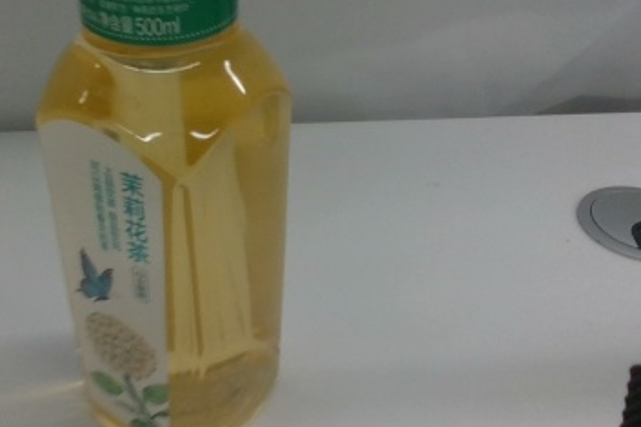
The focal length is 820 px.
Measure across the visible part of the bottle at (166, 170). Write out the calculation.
True span ≈ 6.8 cm
Edges: (46, 170), (287, 170)
Span in pixels = 287 - 46 = 241 px
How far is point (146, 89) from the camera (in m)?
0.197
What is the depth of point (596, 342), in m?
0.318
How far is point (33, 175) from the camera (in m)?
0.425
